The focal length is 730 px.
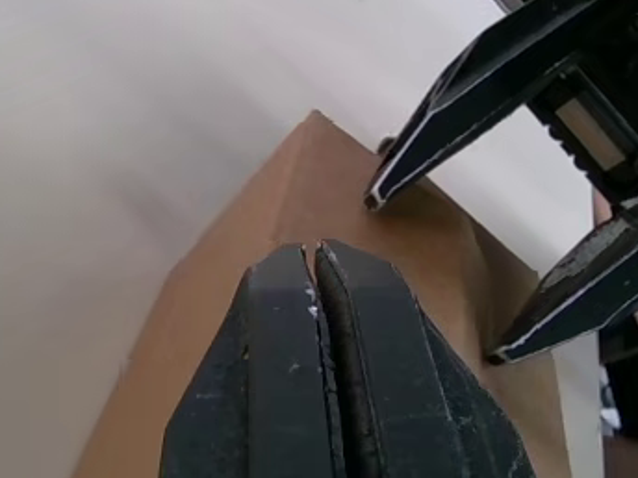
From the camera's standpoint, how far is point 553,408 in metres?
0.145

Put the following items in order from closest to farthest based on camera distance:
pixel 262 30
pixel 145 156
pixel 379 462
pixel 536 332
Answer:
pixel 379 462 → pixel 536 332 → pixel 145 156 → pixel 262 30

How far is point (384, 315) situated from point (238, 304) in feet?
0.053

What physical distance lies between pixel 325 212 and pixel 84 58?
0.115 m

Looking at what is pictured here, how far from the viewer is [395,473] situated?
0.192 feet

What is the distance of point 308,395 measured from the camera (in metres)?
0.065

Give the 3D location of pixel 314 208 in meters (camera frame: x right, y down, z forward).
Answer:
(-0.001, -0.005, 0.130)

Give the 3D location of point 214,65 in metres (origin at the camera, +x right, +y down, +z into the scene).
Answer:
(-0.038, -0.062, 0.255)

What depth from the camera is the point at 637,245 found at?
0.496 feet

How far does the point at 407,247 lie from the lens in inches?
5.56

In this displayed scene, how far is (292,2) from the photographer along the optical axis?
13.17 inches

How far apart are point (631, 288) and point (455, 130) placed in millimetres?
45

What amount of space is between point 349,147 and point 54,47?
10.3 centimetres

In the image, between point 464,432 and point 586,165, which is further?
point 586,165

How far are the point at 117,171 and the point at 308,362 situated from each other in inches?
5.35

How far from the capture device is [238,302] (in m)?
0.079

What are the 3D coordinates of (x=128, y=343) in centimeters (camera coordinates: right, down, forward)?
(-4.2, 2.3, 15.8)

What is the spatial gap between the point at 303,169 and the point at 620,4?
0.263 feet

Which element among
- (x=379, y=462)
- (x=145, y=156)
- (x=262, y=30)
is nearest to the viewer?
(x=379, y=462)

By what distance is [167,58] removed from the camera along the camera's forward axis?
23.7 centimetres

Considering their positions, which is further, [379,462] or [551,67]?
[551,67]

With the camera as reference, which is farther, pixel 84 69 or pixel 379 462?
pixel 84 69

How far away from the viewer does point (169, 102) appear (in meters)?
0.223
